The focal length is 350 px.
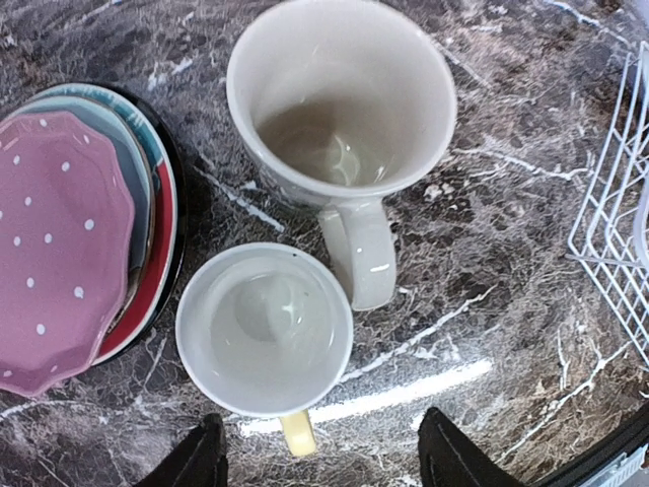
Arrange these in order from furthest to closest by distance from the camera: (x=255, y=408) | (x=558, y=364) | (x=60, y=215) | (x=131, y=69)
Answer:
(x=558, y=364) → (x=131, y=69) → (x=60, y=215) → (x=255, y=408)

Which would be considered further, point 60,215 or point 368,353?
point 368,353

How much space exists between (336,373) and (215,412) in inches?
5.62

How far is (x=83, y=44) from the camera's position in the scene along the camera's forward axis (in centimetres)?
24.0

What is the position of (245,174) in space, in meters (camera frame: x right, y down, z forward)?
(-0.052, -0.053, 0.253)

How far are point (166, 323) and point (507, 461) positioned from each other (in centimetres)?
34.4

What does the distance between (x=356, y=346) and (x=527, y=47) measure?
1.196ft

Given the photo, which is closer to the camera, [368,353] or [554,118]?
[368,353]

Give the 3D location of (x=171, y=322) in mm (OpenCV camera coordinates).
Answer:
(-107, 58, 240)

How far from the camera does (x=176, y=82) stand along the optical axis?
25.0 centimetres

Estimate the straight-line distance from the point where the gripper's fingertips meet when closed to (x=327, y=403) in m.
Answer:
0.172

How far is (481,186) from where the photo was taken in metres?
0.275

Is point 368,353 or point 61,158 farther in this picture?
point 368,353

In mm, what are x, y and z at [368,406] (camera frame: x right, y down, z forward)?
(42, 128, 254)

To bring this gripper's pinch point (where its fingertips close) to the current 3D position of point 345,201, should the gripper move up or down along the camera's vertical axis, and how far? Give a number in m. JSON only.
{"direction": "up", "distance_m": 0.070}

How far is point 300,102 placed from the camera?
0.687ft

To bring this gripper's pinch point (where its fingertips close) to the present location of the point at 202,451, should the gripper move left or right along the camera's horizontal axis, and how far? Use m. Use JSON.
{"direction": "left", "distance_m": 0.030}

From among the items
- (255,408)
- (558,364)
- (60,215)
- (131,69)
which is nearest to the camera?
(255,408)

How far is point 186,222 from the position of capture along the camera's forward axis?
0.719 ft

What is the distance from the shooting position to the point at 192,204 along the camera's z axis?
24.7cm

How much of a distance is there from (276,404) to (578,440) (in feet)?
1.250

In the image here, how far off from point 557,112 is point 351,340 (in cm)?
33.8

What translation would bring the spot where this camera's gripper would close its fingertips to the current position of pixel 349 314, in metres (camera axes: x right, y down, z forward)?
(0.013, -0.023, 0.062)

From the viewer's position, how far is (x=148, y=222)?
0.200m

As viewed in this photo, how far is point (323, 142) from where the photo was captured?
25.4 centimetres

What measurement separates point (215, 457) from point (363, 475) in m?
0.242

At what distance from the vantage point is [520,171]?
0.925 ft
